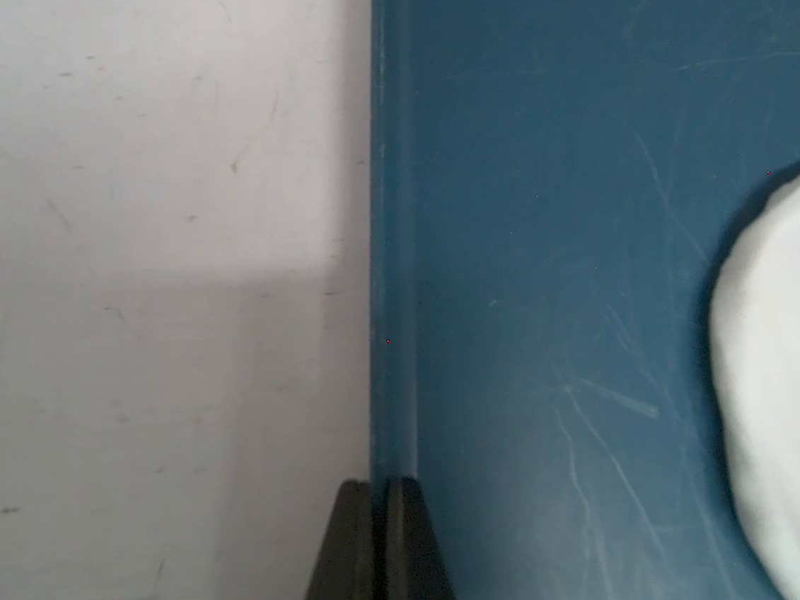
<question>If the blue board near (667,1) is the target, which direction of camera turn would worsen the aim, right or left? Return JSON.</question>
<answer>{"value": "left"}</answer>
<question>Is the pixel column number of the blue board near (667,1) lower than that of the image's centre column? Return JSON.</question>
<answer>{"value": "no"}</answer>
